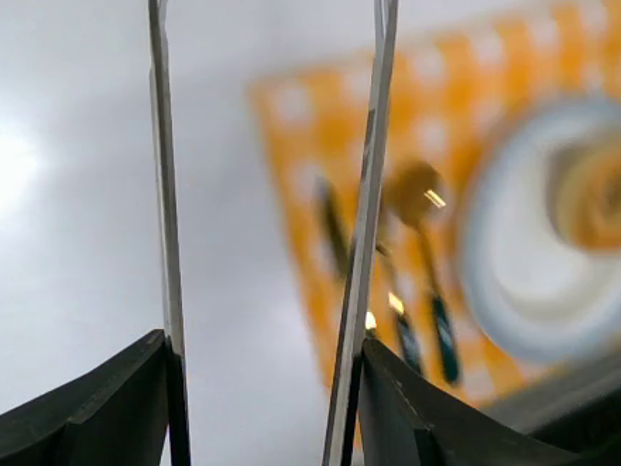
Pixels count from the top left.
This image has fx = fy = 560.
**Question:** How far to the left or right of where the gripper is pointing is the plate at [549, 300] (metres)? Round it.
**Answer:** Right: 0.23 metres

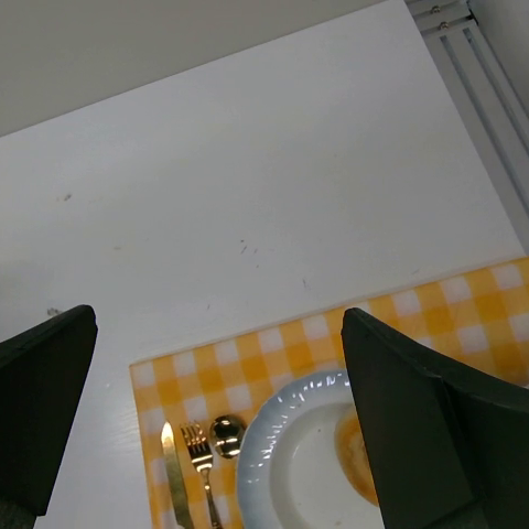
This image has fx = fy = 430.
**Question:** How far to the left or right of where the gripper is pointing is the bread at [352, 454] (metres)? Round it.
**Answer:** Right: 0.11 metres

